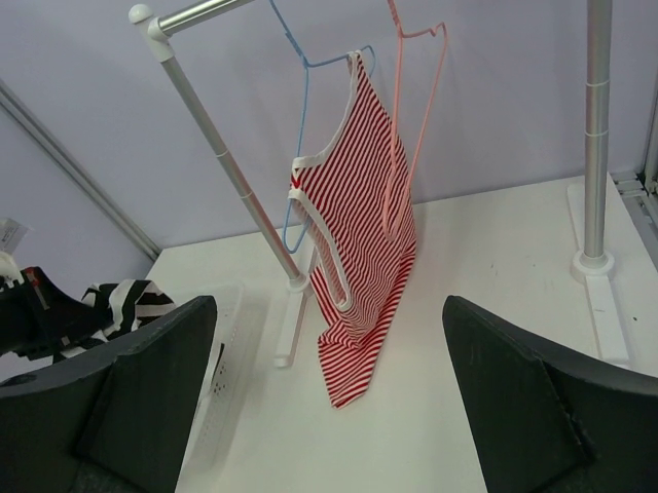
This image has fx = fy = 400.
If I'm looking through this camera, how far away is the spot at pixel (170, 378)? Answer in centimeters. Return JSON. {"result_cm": 11}
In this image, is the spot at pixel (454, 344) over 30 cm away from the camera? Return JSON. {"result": false}
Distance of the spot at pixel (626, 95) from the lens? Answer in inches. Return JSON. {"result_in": 26}
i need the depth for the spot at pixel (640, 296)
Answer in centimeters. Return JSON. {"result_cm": 57}
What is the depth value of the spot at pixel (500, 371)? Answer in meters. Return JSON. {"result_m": 0.10}
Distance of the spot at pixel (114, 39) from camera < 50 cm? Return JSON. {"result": false}
